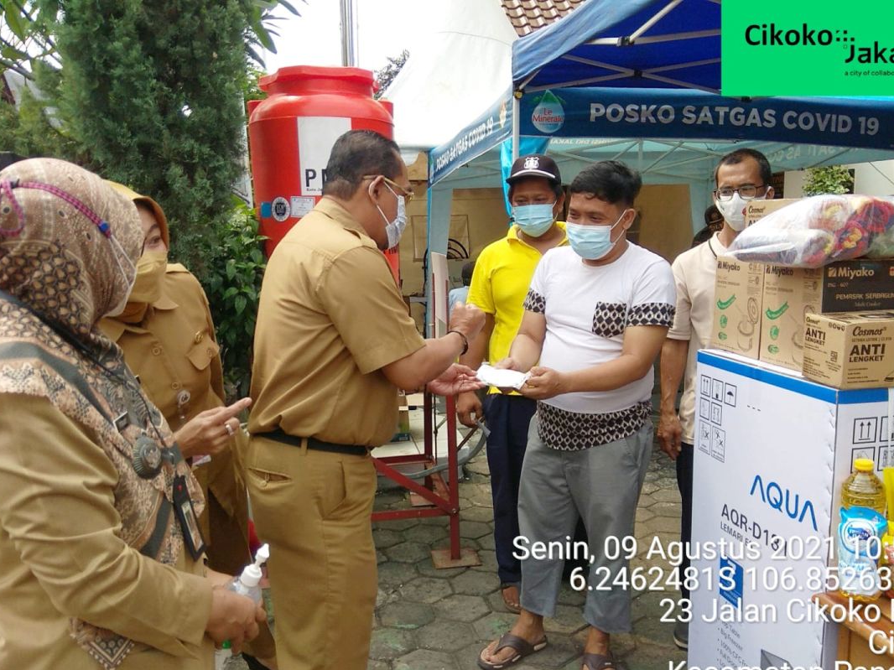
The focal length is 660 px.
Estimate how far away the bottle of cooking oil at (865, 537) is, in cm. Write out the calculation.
Edges: (868, 458), (855, 599)
Real size ≈ 32.6 cm
Size in pixels = sqrt((868 - 855)^2 + (599 - 458)^2) = 142 px
Depth = focal length * real size / size in pixels = 660 * 32.6 / 142 = 151.5 cm
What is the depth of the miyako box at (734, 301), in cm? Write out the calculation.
Edges: (741, 260), (734, 353)
Real size ≈ 28.6 cm
Size in pixels = sqrt((741 - 734)^2 + (353 - 260)^2) = 93 px
Depth = focal length * real size / size in pixels = 660 * 28.6 / 93 = 203.0 cm
